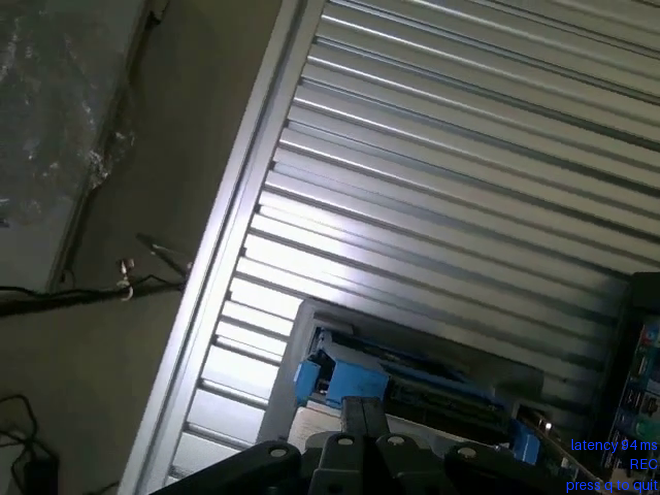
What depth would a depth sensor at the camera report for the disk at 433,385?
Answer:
about 8.5 inches
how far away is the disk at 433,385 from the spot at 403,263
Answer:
about 5.8 inches
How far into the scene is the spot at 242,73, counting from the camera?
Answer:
about 47.7 inches
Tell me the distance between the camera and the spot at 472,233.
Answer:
about 13.8 inches
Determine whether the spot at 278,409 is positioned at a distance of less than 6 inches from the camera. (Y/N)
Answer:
N
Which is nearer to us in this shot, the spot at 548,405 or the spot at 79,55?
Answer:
the spot at 548,405
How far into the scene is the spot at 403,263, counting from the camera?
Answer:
about 13.8 inches
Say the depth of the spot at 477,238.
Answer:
about 13.8 inches
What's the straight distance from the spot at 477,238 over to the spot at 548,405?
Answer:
about 6.1 inches
